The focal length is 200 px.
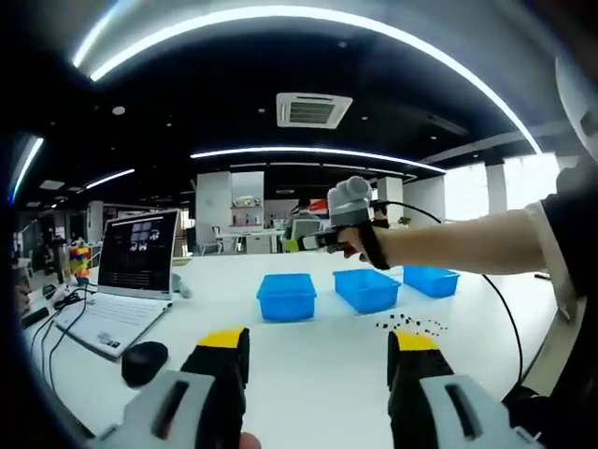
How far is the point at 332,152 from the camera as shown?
12.331 ft

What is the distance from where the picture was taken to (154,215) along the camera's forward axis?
0.428 m

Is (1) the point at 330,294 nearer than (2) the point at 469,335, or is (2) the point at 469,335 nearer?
(2) the point at 469,335

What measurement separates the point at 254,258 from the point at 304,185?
4.265 meters

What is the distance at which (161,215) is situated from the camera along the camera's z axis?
0.431 metres

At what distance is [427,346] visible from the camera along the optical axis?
7.7 cm

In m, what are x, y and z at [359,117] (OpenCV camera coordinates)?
(0.703, -1.896, 2.508)

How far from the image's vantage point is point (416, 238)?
248mm

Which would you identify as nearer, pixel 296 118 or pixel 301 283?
pixel 301 283

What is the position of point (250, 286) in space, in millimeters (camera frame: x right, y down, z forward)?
(-193, 139, 582)

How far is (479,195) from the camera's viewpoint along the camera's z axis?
10.492 ft

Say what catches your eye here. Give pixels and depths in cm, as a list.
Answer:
- resistors (416,323): 32.8 cm
- white desk (308,365): 23.8 cm

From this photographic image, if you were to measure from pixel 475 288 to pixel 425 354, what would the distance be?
596 mm

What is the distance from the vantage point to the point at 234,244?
11.724 feet

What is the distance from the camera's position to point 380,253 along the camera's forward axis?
0.283 meters

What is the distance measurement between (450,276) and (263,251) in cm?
309.3

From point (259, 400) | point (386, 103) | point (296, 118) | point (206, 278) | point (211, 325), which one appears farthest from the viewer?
point (296, 118)

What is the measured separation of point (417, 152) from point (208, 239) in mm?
4616
